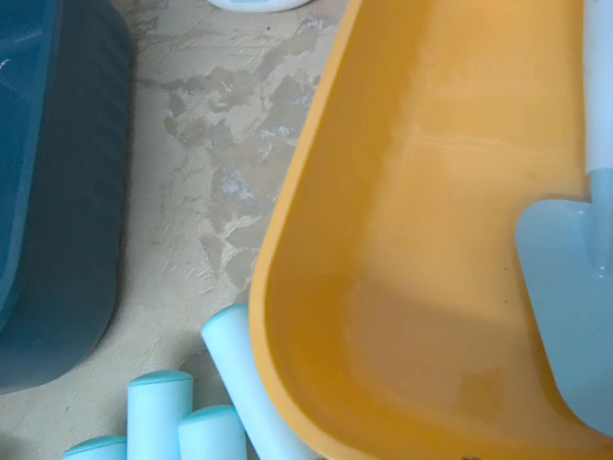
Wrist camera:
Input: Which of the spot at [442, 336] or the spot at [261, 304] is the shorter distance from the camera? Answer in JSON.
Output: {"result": "spot at [261, 304]"}
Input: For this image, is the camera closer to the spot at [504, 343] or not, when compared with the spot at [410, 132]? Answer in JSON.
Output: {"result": true}
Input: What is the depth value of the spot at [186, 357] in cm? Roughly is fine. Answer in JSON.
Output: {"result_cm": 23}
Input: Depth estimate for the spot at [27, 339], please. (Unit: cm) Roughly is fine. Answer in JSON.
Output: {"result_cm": 21}
